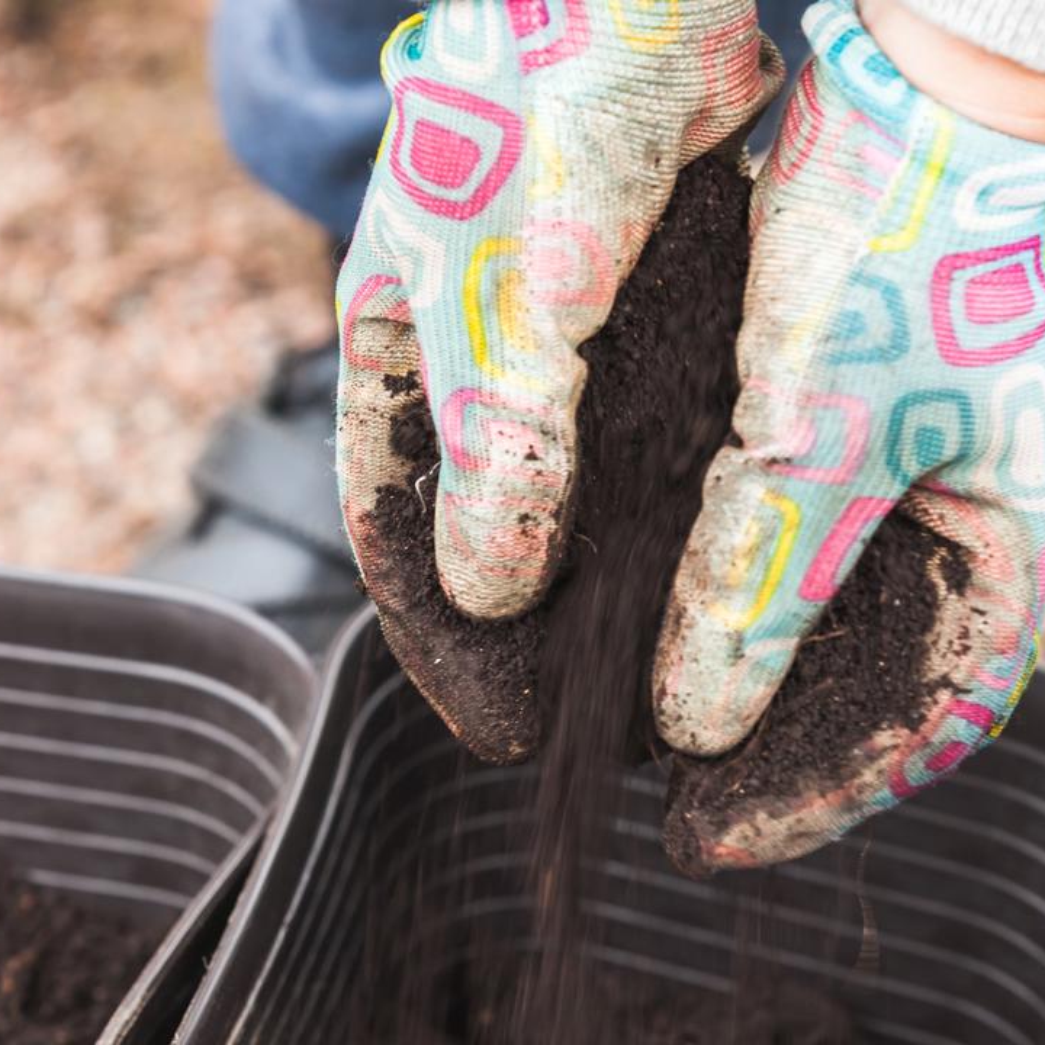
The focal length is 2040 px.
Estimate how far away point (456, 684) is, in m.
0.594
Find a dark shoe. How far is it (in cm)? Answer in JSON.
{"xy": [272, 510], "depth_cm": 86.4}
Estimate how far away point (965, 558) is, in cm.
56.9
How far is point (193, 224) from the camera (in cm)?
118.3
